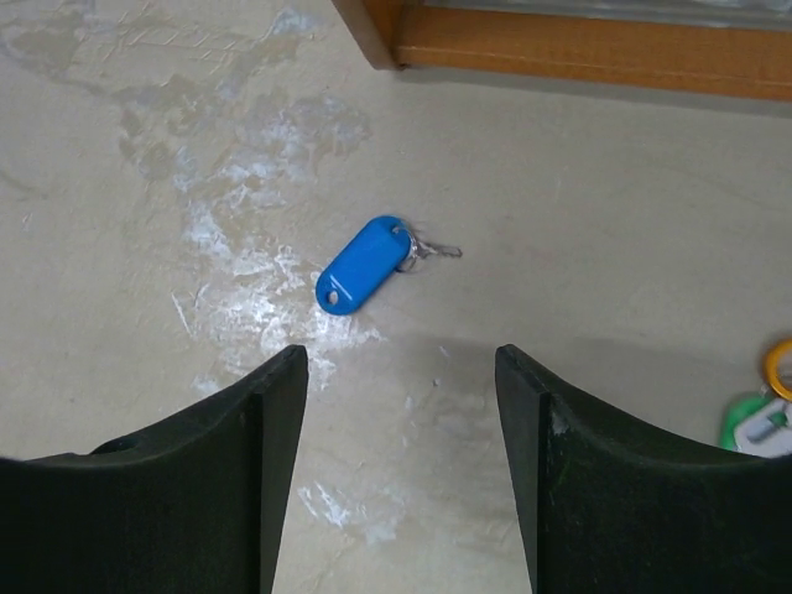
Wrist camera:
<question>Is the gripper's aim off the blue clip at (369, 259) by no more than 4 cm? Yes or no?</question>
<answer>Yes</answer>
<question>Forward gap along the gripper's pointing direction between gripper tips and the orange clip at (774, 355)?</question>
<answer>0.9 cm</answer>
<question>Horizontal alignment with the orange clip at (774, 355) requires moving which way, left or right?</question>
<answer>Right</answer>
<question>Tell me how far into the scene the blue clip at (369, 259) sits, measured from the camera.</question>
<answer>19.8 cm</answer>
